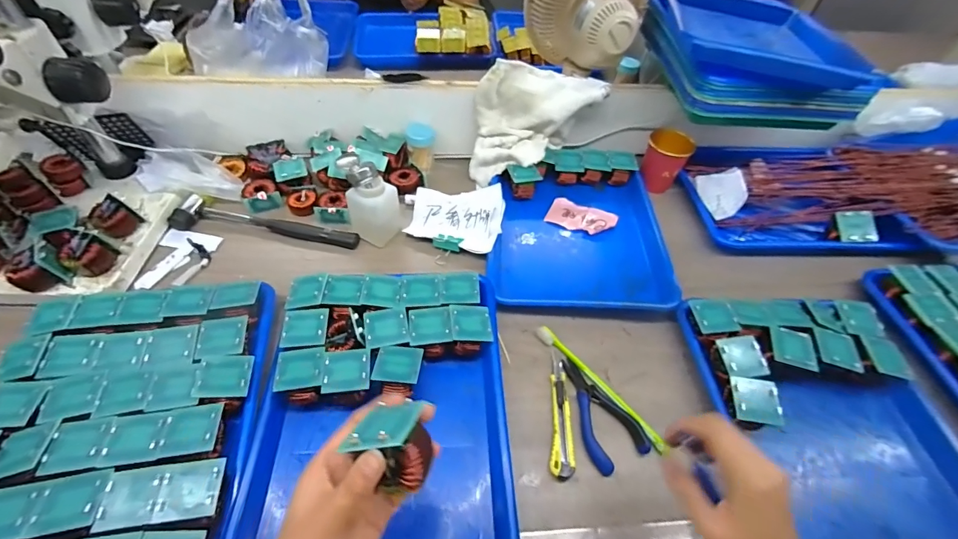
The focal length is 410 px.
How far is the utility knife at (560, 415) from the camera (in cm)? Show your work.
Edge pixels: (559, 354), (559, 480)
Actual span parallel to the image plane ~ 13.7 cm
Span in the image = 480 - 354 = 126 px
Distance = focal length * actual span / span in the image = 410 * 13.7 / 126 = 44.6 cm
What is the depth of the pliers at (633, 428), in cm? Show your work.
Edge pixels: (562, 359), (647, 453)
Actual span parallel to the image plane ~ 13.9 cm
Span in the image = sqrt((647 - 562)**2 + (453 - 359)**2) = 127 px
Distance = focal length * actual span / span in the image = 410 * 13.9 / 127 = 44.9 cm
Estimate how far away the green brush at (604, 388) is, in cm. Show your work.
Edge pixels: (538, 328), (666, 451)
Actual span parallel to the image plane ~ 20.2 cm
Span in the image = sqrt((666 - 538)**2 + (451 - 328)**2) = 178 px
Distance = focal length * actual span / span in the image = 410 * 20.2 / 178 = 46.5 cm
